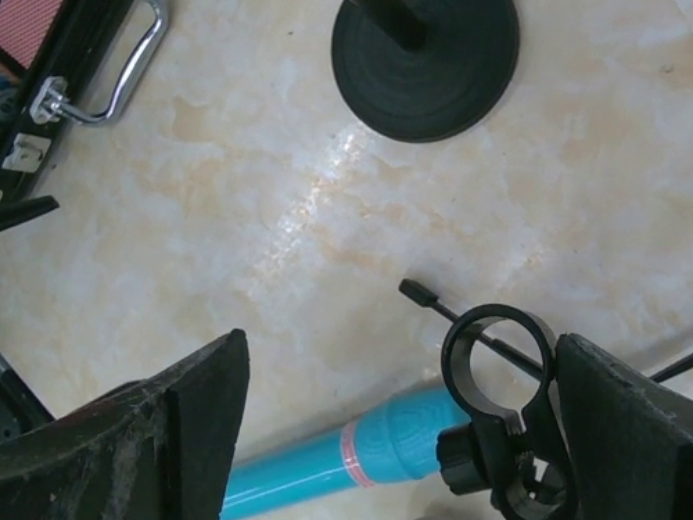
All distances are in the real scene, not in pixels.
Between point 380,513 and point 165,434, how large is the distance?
0.968 feet

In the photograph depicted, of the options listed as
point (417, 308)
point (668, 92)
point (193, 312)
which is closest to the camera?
point (668, 92)

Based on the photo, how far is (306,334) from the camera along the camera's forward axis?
0.383m

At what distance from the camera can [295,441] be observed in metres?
0.387

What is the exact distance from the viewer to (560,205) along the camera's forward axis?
0.315 m

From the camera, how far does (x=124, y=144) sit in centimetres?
44.1

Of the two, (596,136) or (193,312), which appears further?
(193,312)

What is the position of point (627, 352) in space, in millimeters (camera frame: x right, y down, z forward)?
(149, 49, 302)

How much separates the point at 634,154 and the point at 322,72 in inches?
7.53

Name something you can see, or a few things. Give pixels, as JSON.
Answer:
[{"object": "empty ring clip", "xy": [499, 411]}]

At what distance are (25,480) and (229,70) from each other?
36.8cm

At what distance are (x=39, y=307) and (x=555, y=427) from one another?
0.438 metres

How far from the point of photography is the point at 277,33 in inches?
15.25

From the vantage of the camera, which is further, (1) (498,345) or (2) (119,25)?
(2) (119,25)

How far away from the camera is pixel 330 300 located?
375mm

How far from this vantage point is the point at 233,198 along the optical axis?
15.88 inches

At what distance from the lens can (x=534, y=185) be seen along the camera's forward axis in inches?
12.64

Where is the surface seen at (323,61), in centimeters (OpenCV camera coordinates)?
(-1.3, -12.2, 37.4)
